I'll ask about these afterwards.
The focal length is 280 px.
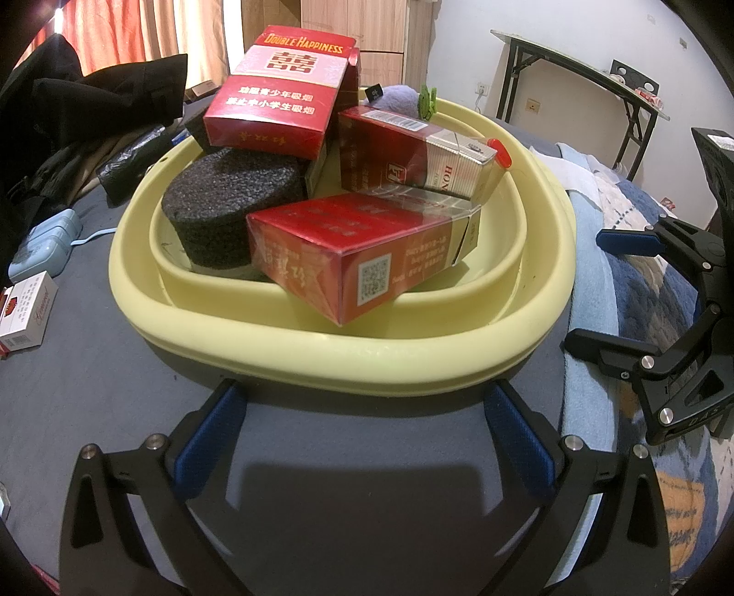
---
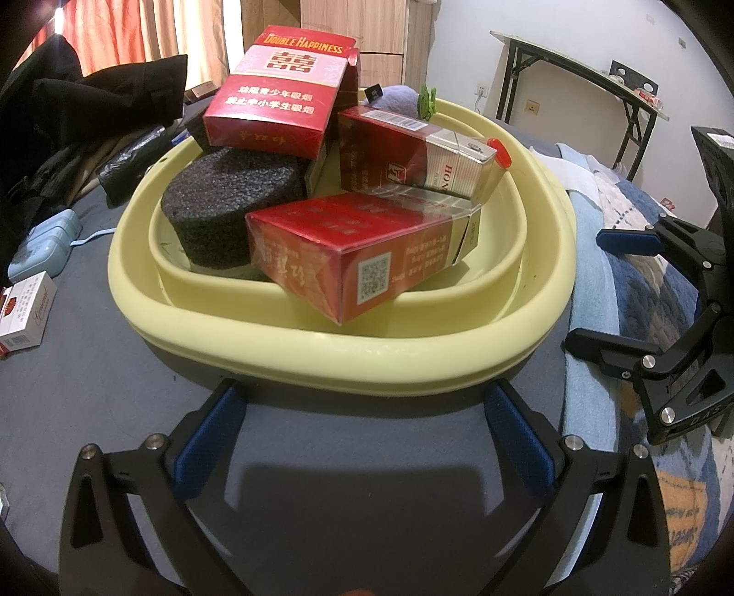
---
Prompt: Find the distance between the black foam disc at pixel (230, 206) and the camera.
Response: 8.3 centimeters

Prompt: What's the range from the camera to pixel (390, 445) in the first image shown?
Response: 10.1 centimeters

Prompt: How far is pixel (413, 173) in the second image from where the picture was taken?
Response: 12.0 centimeters

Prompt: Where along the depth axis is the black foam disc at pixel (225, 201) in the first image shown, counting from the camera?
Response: 8.5 centimeters

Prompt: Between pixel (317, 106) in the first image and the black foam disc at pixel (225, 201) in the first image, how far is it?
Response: 5.0 centimeters

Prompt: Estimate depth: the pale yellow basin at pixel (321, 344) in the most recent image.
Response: 7.1 centimeters

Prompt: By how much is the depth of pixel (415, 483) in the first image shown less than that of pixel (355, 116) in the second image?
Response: 2.4 centimeters

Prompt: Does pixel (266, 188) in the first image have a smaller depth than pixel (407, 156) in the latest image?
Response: yes

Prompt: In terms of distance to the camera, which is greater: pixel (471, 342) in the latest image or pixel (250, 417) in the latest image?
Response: pixel (250, 417) in the latest image

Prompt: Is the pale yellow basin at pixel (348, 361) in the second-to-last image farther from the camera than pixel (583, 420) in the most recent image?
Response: no

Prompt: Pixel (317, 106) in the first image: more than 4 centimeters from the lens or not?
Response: yes

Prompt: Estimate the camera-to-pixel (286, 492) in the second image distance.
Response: 8.8 centimeters

